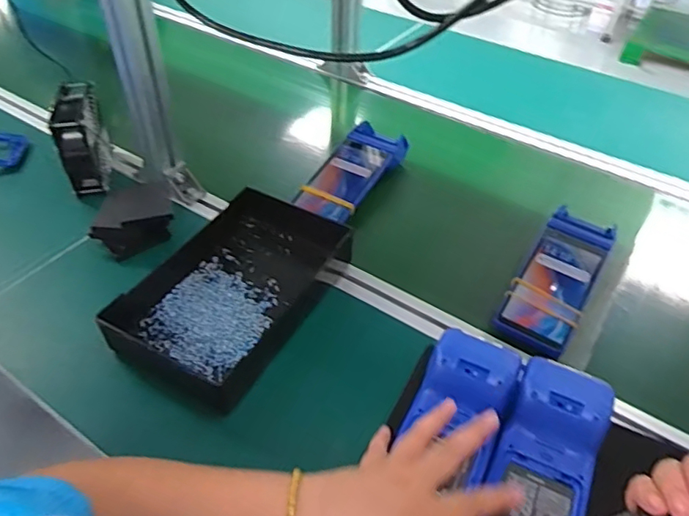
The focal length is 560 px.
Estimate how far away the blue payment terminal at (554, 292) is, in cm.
66.5
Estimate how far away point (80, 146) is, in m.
0.752
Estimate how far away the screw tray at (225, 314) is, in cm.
63.9
